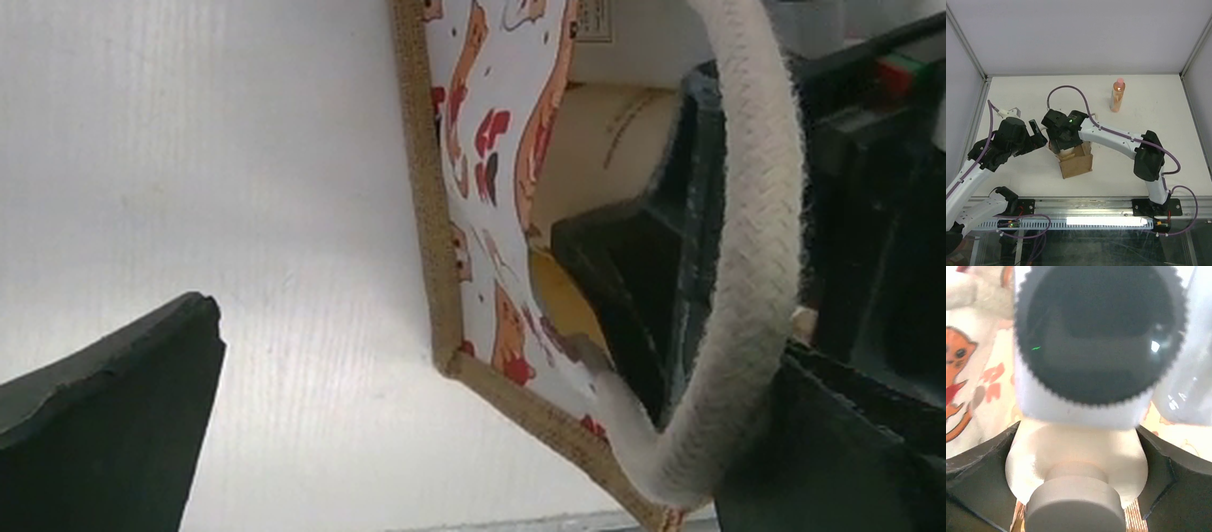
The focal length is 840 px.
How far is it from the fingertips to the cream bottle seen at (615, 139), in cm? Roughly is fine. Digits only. 10
